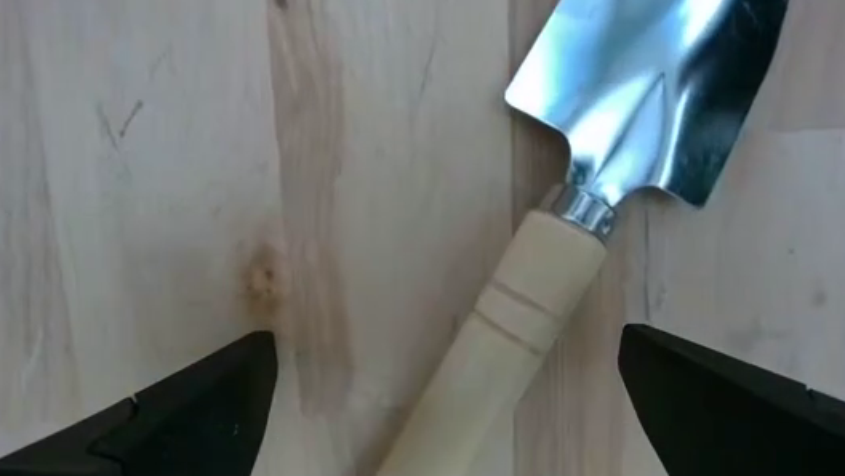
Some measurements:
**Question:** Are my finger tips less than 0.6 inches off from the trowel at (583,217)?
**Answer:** no

